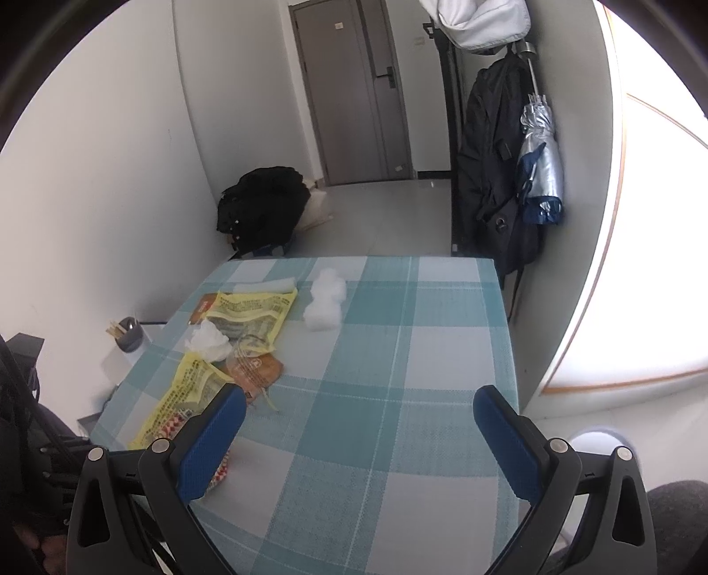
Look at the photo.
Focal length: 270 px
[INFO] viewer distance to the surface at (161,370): 26.8 cm
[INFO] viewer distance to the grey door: 187.1 cm
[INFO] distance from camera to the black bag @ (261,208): 107.1 cm
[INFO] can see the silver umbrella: yes
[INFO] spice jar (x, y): no spice jar in this image
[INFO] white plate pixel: can't see any white plate
